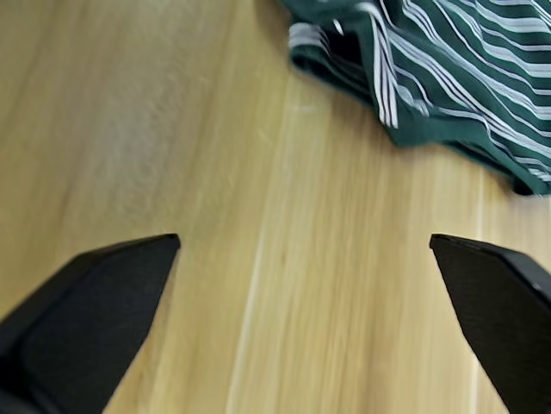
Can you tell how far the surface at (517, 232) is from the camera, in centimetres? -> About 23.5 cm
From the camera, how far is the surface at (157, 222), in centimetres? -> About 11.7 cm
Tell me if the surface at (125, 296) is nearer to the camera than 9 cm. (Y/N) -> Y
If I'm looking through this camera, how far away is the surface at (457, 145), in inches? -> About 8.2 in
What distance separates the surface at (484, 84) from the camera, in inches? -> About 7.9 in
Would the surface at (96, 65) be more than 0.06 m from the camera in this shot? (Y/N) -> Y
